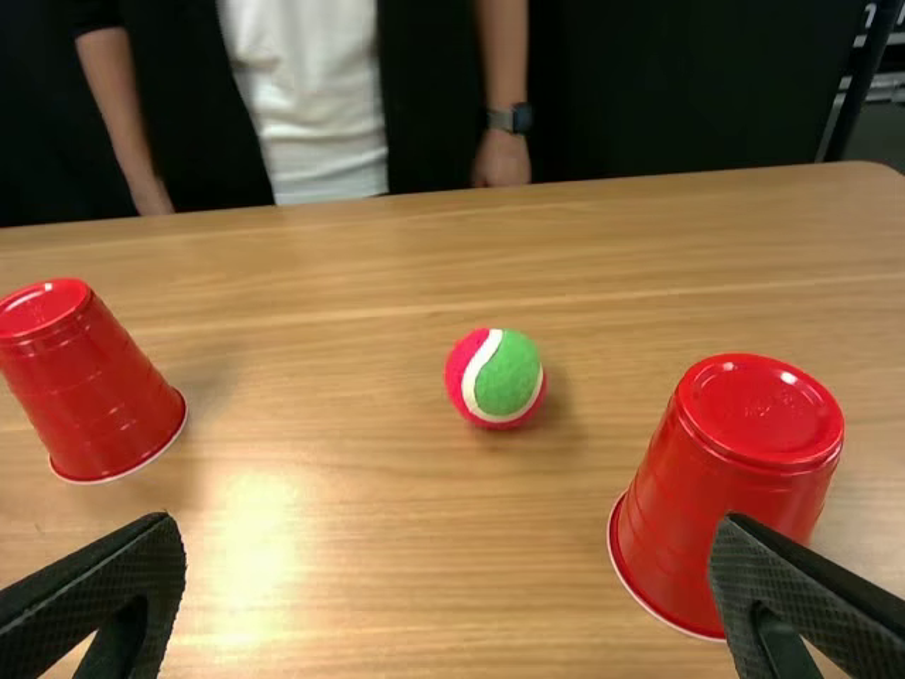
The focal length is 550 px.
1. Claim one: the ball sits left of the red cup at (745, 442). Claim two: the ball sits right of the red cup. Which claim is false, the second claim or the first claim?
the second claim
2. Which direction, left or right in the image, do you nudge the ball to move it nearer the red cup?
right
